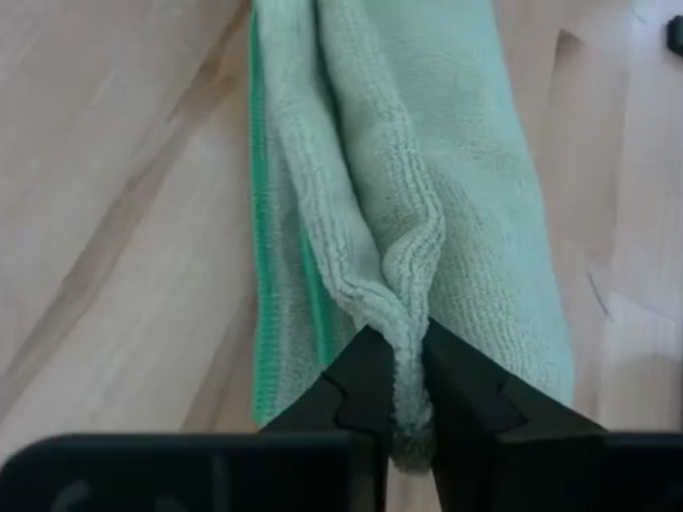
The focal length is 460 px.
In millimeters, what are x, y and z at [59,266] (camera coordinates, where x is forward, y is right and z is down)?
(137, -82, 3)

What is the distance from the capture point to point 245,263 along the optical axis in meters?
0.154

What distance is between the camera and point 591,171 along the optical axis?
21.7cm

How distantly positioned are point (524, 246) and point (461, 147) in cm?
3.5

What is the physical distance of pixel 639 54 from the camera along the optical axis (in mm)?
259

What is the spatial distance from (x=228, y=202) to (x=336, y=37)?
0.064 meters

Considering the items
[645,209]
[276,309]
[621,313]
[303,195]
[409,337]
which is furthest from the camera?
[645,209]

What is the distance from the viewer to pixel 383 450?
0.062 metres

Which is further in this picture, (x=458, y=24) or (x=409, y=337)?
(x=458, y=24)

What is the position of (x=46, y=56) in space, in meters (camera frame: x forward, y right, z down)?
(0.156, -0.098, -0.066)

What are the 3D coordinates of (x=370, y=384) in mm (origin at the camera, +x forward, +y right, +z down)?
(71, 5, 20)

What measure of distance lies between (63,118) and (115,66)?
0.088 feet

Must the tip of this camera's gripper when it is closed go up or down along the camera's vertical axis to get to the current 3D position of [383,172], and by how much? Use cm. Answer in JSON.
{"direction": "up", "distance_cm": 4.2}

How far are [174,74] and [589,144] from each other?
0.628 ft

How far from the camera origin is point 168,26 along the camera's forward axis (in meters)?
0.173

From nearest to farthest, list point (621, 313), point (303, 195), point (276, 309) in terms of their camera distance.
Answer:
point (303, 195)
point (276, 309)
point (621, 313)

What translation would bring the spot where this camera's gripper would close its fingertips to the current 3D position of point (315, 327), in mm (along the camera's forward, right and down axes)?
(24, -23, 1)

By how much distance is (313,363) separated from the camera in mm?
132

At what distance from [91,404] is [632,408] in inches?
7.69

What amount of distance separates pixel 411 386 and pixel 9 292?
0.117 meters

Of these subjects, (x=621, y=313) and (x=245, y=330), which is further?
(x=621, y=313)

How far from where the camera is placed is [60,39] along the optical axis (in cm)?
16.0

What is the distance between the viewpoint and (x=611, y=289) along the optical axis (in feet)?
0.646

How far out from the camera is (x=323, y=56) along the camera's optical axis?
14.8 cm

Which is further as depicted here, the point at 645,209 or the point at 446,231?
the point at 645,209

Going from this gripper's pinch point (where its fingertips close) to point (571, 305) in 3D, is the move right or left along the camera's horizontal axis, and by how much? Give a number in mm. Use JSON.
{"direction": "right", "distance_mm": 81}

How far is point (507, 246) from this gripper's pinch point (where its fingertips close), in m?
0.041
